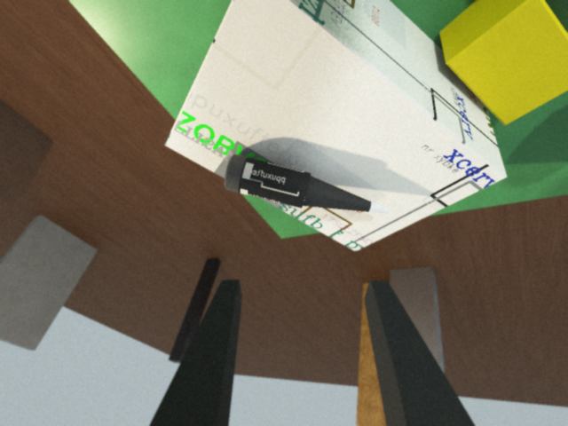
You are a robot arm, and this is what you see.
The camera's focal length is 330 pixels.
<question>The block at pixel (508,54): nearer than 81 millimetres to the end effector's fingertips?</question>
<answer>No</answer>
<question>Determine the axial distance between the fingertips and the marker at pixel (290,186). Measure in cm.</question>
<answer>Roughly 6 centimetres</answer>
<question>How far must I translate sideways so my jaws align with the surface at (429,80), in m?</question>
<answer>Right 0.06 metres</answer>
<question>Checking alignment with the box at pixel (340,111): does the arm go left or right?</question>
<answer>Right</answer>
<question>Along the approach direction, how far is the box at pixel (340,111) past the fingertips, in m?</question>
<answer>Roughly 0.06 metres</answer>
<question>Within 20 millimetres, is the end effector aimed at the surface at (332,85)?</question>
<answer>No</answer>
